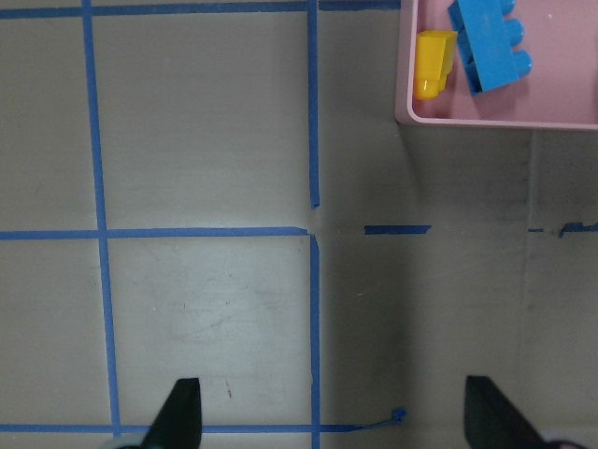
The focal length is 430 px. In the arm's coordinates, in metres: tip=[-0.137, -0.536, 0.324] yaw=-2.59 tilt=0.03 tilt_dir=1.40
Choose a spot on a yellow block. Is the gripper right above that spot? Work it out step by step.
Yellow block: at (434, 46)
Where the gripper would land: (318, 239)
Offset right in the picture ≈ 0.106 m
Offset up in the picture ≈ 0.189 m
Picture right, in the arm's axes = (cos(yaw), sin(yaw)) = (cos(-2.59), sin(-2.59)) = (-0.852, -0.524)
Picture up, in the arm's axes = (-sin(yaw), cos(yaw)) = (0.524, -0.852)
Move = offset right · picture right + offset up · picture up = 0.106 · (-0.852, -0.524) + 0.189 · (0.524, -0.852) = (0.009, -0.217) m
Target = tip + move = (-0.137, -0.536) + (0.009, -0.217) = (-0.128, -0.753) m
Distance to move = √(0.009² + (-0.217)²) = 0.217 m
Lined up (within 0.02 m)? 0.217 ≥ 0.02, so no
